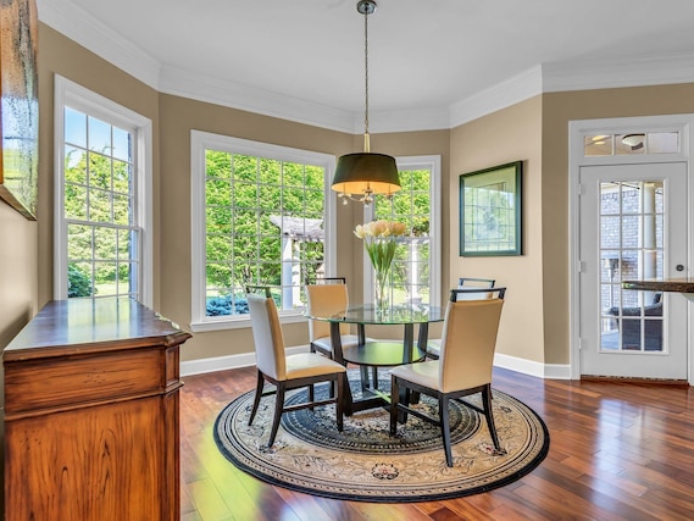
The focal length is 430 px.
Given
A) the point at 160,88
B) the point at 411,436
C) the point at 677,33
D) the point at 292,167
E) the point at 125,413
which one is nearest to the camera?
the point at 125,413

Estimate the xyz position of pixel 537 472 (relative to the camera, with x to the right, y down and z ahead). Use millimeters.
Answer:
(997, 1110, 2209)

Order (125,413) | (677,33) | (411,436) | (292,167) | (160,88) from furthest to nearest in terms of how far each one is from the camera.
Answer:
1. (292,167)
2. (160,88)
3. (677,33)
4. (411,436)
5. (125,413)

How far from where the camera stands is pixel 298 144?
4.82 metres

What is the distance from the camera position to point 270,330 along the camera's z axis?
8.27 feet

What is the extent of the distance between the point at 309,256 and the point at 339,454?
279 cm

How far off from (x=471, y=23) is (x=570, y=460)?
9.98 feet

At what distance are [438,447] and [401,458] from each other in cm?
27

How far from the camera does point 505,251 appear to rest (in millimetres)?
4323

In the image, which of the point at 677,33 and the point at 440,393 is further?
the point at 677,33

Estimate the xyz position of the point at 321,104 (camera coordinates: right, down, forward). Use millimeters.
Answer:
(-287, -1773, 4866)

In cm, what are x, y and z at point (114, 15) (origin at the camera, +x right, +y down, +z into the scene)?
(-167, -176, 313)

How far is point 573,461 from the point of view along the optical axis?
2316 millimetres

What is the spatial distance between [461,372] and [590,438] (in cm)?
107

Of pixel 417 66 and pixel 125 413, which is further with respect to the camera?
pixel 417 66

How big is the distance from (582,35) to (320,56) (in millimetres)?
2151

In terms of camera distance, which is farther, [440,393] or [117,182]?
[117,182]

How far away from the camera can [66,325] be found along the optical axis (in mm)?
1427

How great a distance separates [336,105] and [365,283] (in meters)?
2.09

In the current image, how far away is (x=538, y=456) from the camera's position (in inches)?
93.4

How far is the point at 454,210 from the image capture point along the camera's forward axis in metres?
4.89

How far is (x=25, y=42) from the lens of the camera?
1.50 meters

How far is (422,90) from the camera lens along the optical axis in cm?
448
